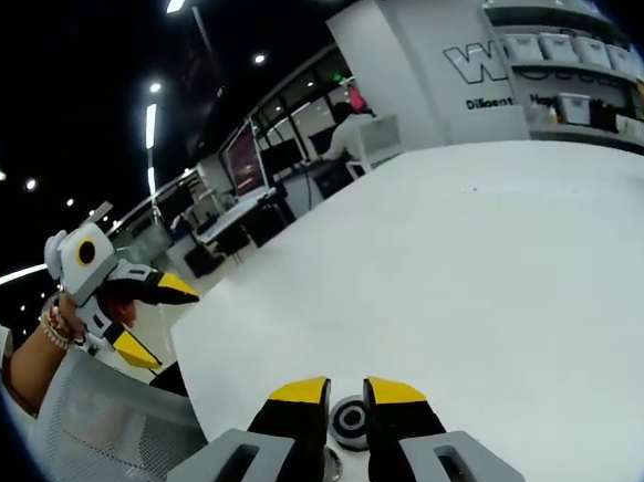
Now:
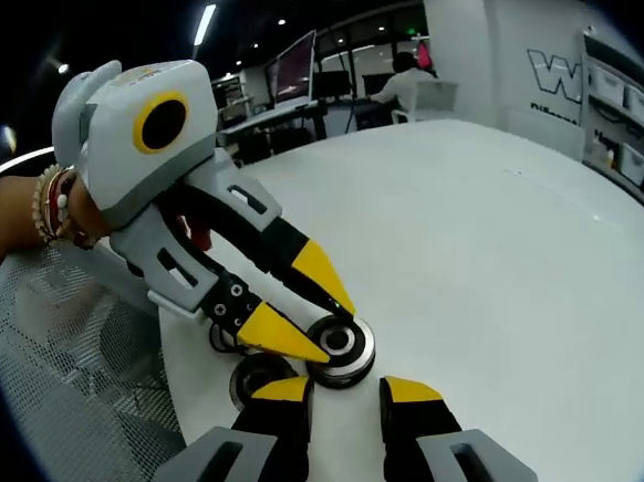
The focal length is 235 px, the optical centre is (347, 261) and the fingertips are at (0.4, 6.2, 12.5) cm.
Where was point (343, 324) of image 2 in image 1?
[353, 404]
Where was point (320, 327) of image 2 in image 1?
[337, 411]
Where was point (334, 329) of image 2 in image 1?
[349, 409]
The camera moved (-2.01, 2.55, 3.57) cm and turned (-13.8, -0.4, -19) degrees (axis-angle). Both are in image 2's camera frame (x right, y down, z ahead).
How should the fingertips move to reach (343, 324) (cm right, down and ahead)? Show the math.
In image 1: (353, 404)
Lens distortion: too large to triangulate
Depth: about 13.5 cm
Right of the camera = (x - centre x) * depth / focal length = (343 - 347) * 13.5 / 235 = -0.2 cm
Down from the camera = (y - centre y) * depth / focal length = (324 - 261) * 13.5 / 235 = 3.6 cm
Offset = (right, down, depth) - fingertips = (-0.2, 3.6, 13.5) - (0.4, 6.2, 12.5) = (-0.6, -2.6, 1.0) cm
Is that point where the fingertips would close? no
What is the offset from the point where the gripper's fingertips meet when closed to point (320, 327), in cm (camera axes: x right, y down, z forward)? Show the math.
In image 1: (337, 411)
Lens distortion: too large to triangulate
Depth: about 13.5 cm
Right of the camera = (x - centre x) * depth / focal length = (320 - 347) * 13.5 / 235 = -1.6 cm
Down from the camera = (y - centre y) * depth / focal length = (327 - 261) * 13.5 / 235 = 3.8 cm
Offset = (right, down, depth) - fingertips = (-1.6, 3.8, 13.5) - (0.4, 6.2, 12.5) = (-2.0, -2.4, 1.0) cm
Is that point where the fingertips would close? no
